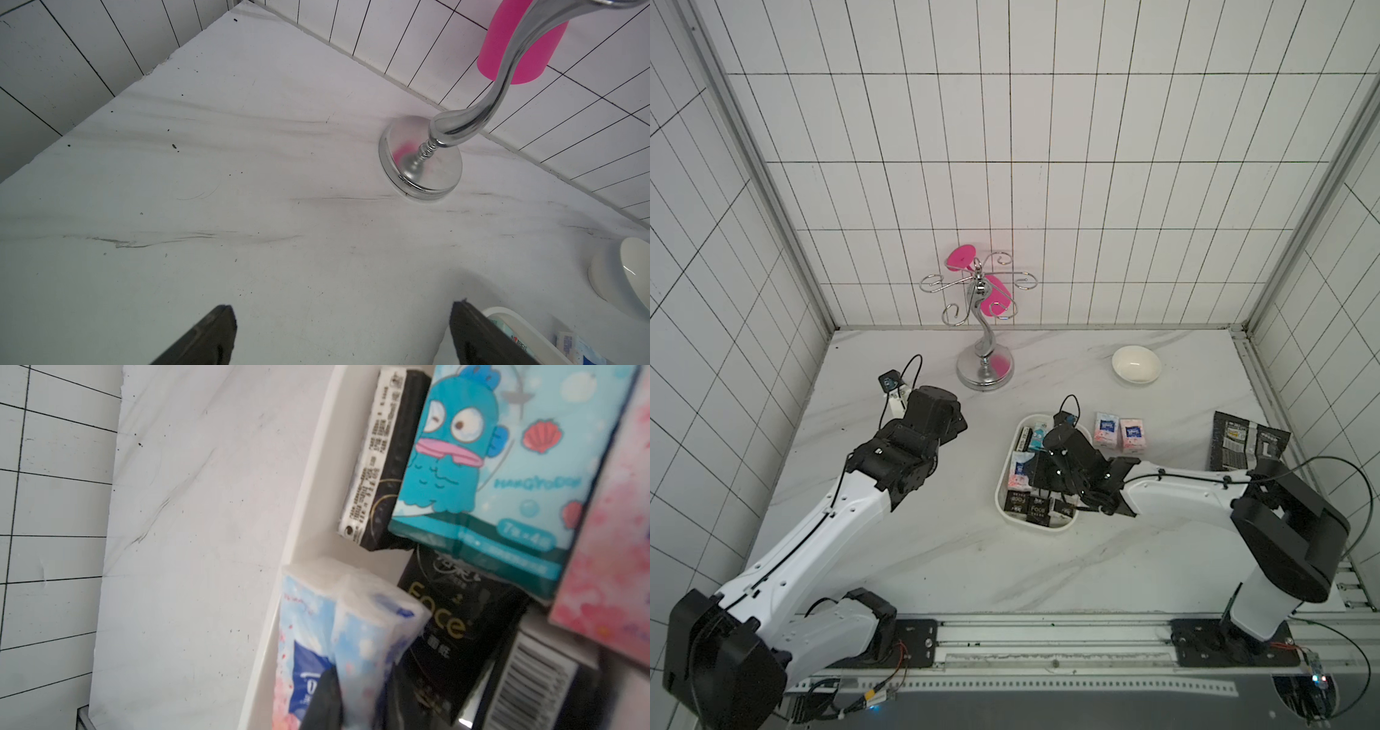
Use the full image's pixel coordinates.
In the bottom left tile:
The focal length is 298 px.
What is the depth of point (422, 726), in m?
0.068
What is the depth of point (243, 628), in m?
0.238
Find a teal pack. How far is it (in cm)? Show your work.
Location: (524, 433)
Edge pixels: (432, 384), (605, 449)
Apparent size = √((605 − 432)² + (449 − 384)²) = 185 px
Real size ≈ 5.0 cm
Distance from the camera = focal length × real size ÷ apparent size = 298 × 5.0 ÷ 185 = 8.1 cm
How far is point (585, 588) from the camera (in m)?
0.072
